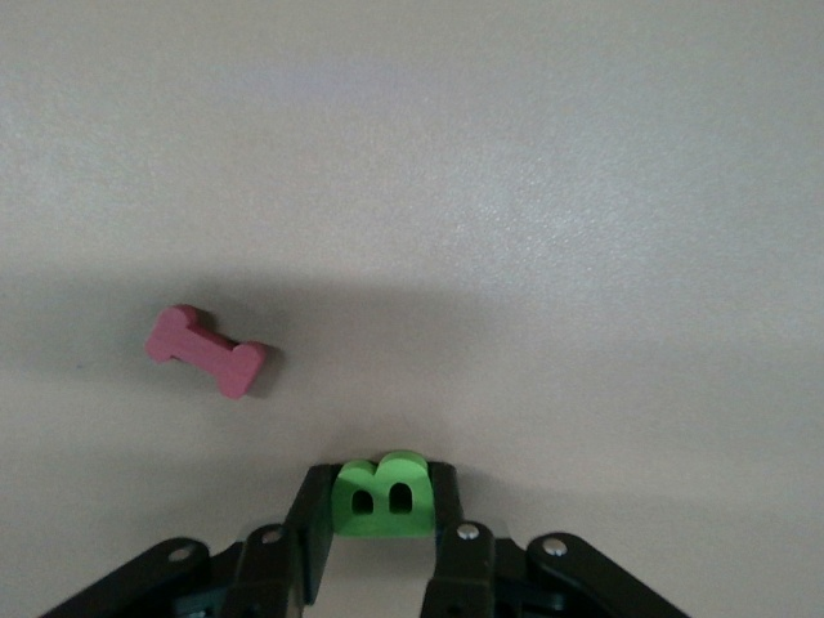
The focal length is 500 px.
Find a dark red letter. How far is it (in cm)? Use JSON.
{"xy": [205, 349], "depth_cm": 14.0}
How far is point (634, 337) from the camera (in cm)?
15.2
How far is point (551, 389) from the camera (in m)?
0.153
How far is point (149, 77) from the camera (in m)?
0.142
